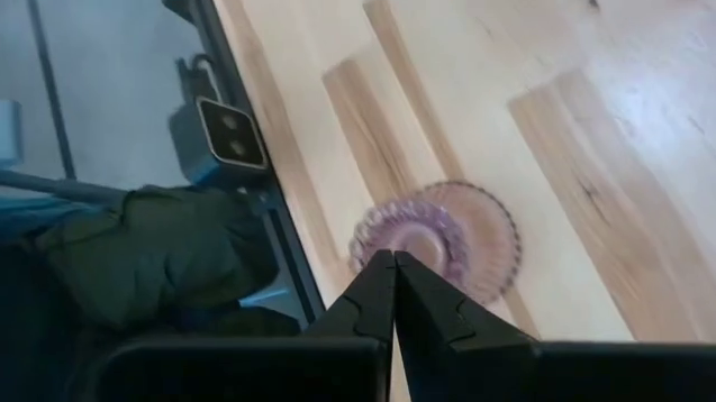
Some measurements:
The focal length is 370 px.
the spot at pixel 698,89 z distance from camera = 16.1 centimeters
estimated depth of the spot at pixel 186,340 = 3.6 centimeters
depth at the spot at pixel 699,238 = 15.6 centimeters
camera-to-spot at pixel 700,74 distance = 16.1 centimeters
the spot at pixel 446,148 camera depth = 20.2 centimeters
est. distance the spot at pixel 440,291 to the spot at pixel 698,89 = 17.0 centimeters
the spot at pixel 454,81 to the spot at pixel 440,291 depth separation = 12.5 centimeters
